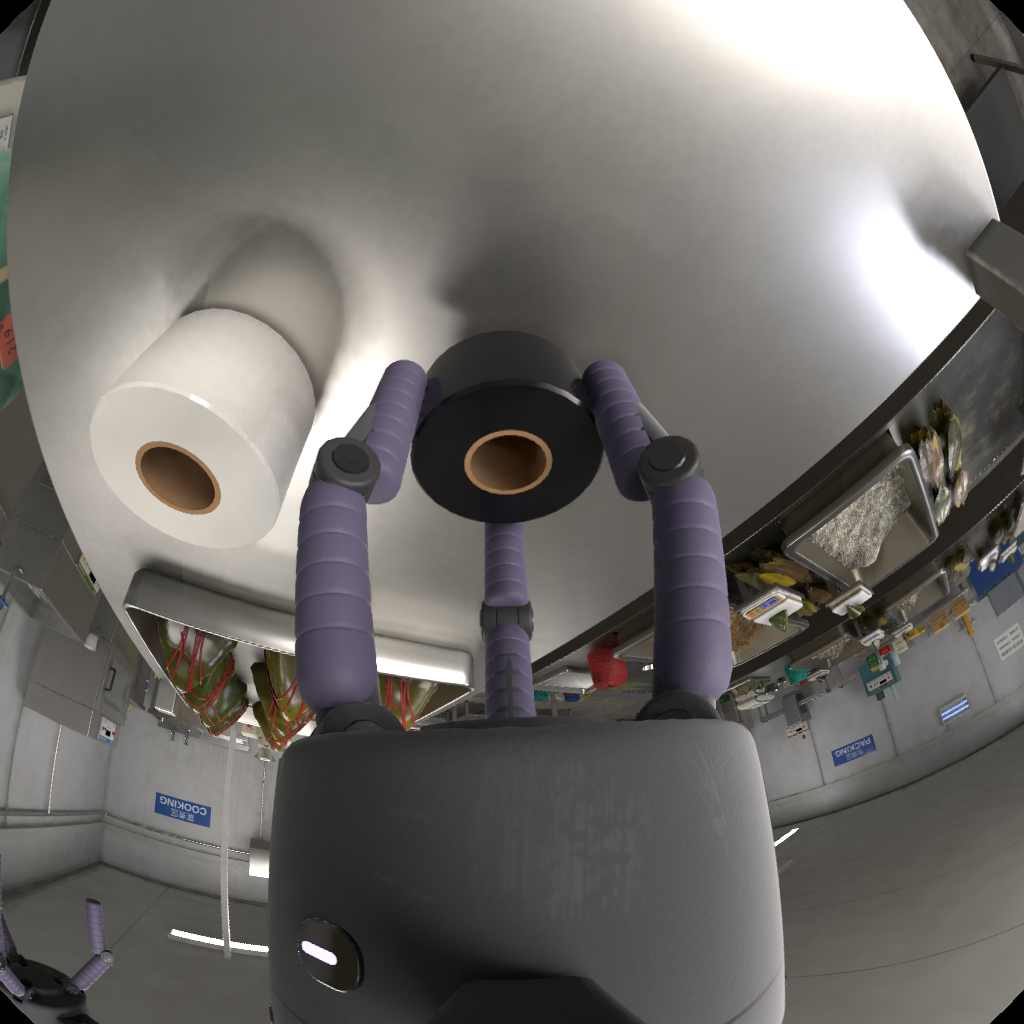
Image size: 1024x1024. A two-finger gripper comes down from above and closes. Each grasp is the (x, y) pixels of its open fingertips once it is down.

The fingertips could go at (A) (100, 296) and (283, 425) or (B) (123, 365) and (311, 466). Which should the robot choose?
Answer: B

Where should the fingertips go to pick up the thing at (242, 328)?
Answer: [[125, 359], [298, 482]]

